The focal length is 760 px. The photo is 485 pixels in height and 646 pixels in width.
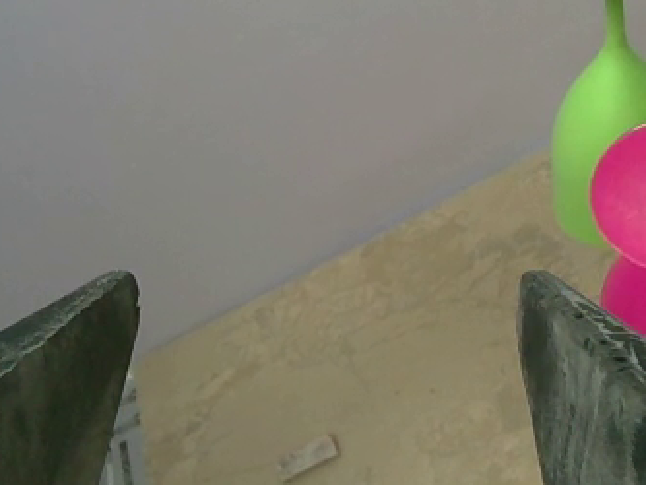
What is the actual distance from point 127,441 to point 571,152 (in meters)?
0.569

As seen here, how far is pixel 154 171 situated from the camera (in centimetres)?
67.5

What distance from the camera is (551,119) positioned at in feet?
2.535

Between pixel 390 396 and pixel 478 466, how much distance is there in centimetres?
10.2

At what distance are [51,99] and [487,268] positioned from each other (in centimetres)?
41.7

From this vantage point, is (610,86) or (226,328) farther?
(226,328)

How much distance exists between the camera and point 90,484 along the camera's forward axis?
0.424ft

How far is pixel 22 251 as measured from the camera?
69.3 centimetres

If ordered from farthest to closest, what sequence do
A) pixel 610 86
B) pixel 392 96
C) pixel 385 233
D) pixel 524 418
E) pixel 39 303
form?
pixel 385 233, pixel 39 303, pixel 392 96, pixel 524 418, pixel 610 86

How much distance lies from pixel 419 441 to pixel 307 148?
0.279m

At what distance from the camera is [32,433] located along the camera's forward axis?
10.5 centimetres

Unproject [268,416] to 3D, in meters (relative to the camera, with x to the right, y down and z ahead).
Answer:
(-0.050, 0.161, 0.734)

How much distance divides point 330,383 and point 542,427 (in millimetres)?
602

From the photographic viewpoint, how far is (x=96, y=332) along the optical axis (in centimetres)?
12.9

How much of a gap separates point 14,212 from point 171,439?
26.5 cm

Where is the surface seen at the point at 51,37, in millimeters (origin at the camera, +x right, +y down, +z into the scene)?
(-203, -153, 562)

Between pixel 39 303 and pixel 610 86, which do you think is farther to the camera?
pixel 39 303

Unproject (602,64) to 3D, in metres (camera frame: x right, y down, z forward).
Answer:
(0.150, -0.095, 0.389)

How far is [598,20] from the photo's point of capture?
2.294 feet

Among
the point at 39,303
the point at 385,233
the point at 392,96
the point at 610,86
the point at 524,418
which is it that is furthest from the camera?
the point at 385,233

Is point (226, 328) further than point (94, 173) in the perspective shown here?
Yes

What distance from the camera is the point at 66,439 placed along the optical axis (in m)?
0.118

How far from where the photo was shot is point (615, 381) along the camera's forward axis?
0.094m
